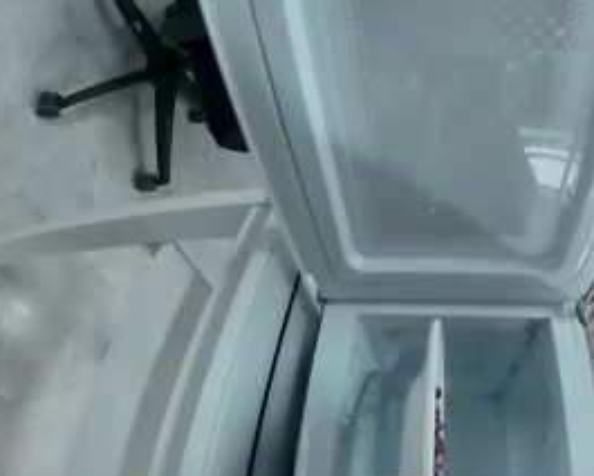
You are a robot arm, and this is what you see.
Which is further into the scene, the point at (225, 427) or the point at (377, 68)? Answer in a sentence.
Of the two, the point at (225, 427) and the point at (377, 68), the farther is the point at (225, 427).

How far does the camera sit from the point at (135, 364)? Answer in a sentence.
The distance between the lens and the point at (135, 364) is 35.9 centimeters.

the depth at the point at (308, 212)? Answer in a sentence.
The point at (308, 212) lies at roughly 22.3 centimeters from the camera.

Report the point-to-point distance between the point at (321, 218) and the point at (135, 364). Answer in a sentence.
Measured in 3D, the distance from the point at (321, 218) to the point at (135, 364) is 27.5 centimeters.

What's farther from the viewpoint: the point at (335, 41) or the point at (321, 218)? Answer in a sentence.
Of the pair the point at (335, 41) and the point at (321, 218), the one farther out is the point at (321, 218).

Estimate the true distance between the point at (231, 140) and the point at (225, 427). Answer in a sentence.
The distance from the point at (231, 140) to the point at (225, 427) is 65.4 centimeters.

depth of the point at (231, 140)
Tell me briefly.
The point at (231, 140) is at a depth of 76.0 centimeters.

